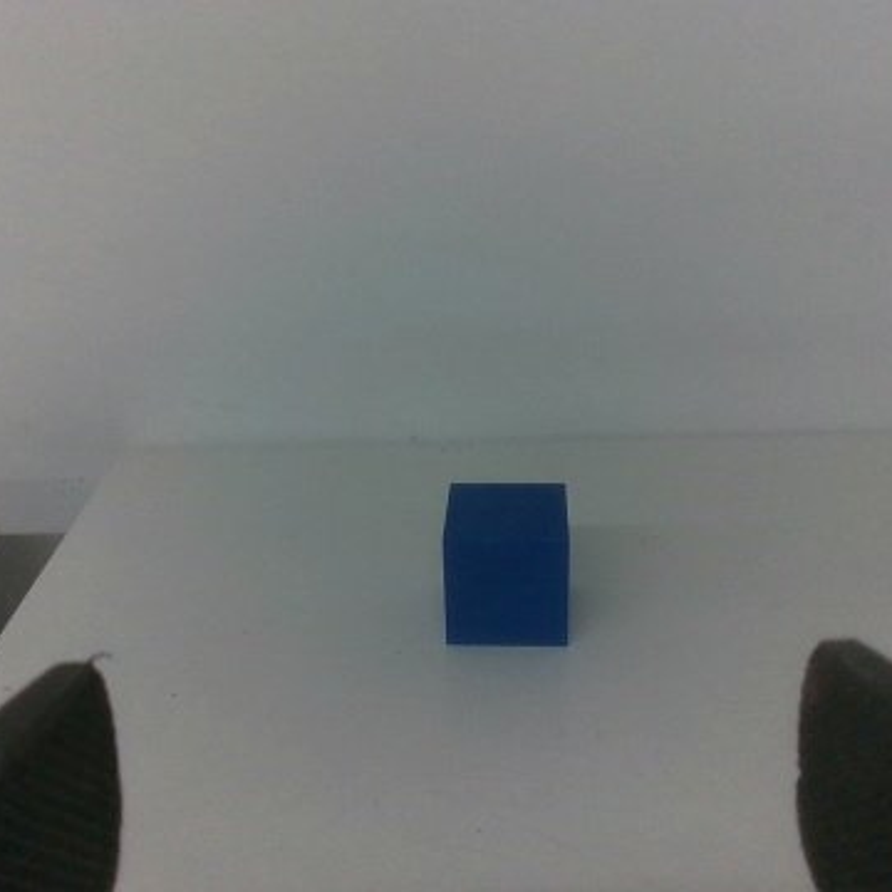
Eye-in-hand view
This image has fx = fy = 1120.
Prompt: How much do the fingers need to go left or right to get in line with the dark-blue cube at 506,563? Tell me briefly.
Response: 3.0 cm to the right.

Prompt: What's the camera depth reading for the dark-blue cube at 506,563? Tell me briefly.
Response: Looks like 43.6 cm.

